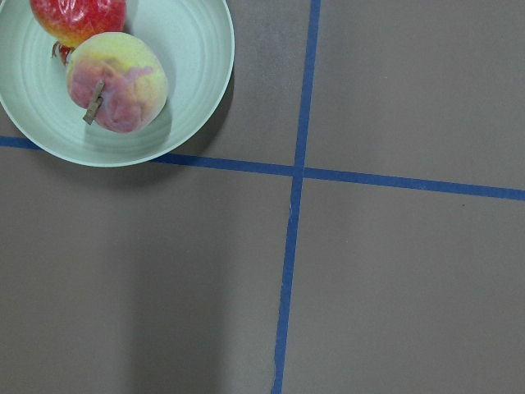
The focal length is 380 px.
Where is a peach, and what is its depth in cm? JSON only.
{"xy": [117, 59], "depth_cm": 30.9}
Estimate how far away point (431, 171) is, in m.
0.388
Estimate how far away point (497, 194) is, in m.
0.388
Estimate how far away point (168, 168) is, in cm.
38.2
